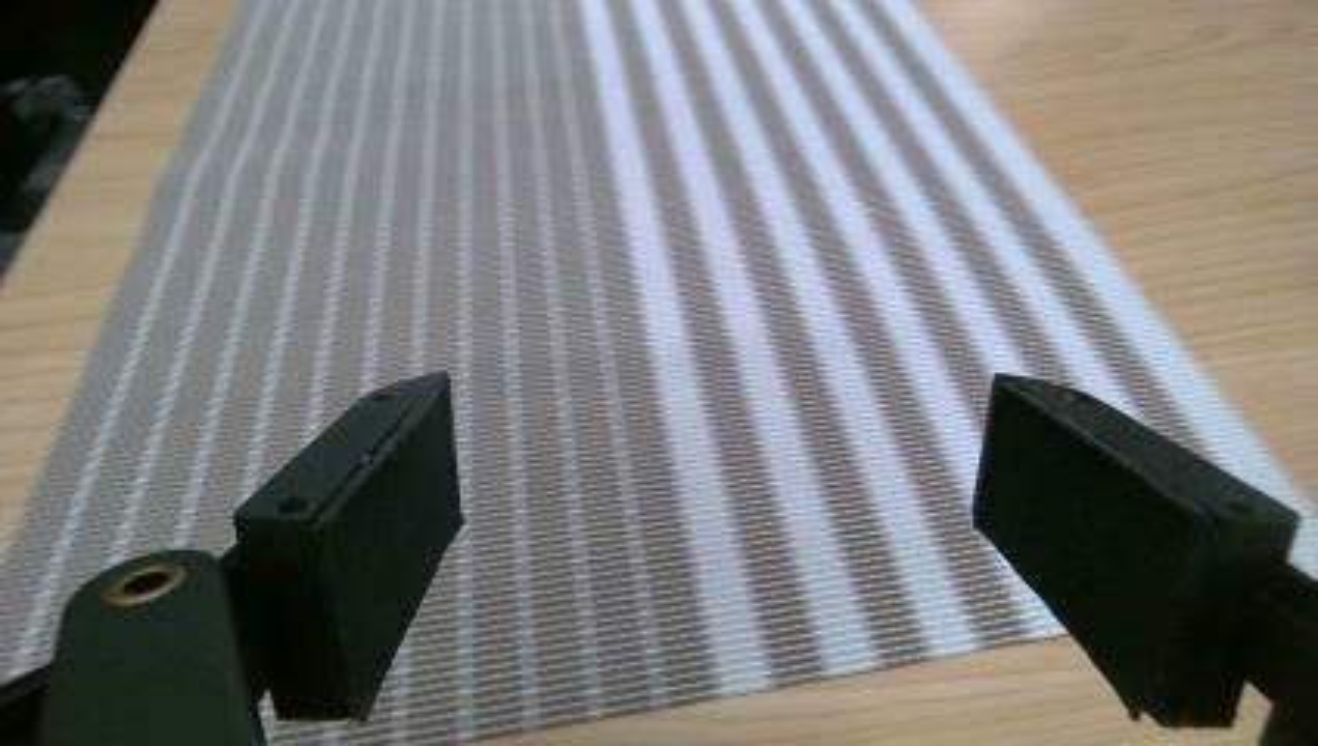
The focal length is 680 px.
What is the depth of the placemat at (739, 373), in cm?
18.5
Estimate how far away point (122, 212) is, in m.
0.215
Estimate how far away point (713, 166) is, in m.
0.234
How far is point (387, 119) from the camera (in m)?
0.245
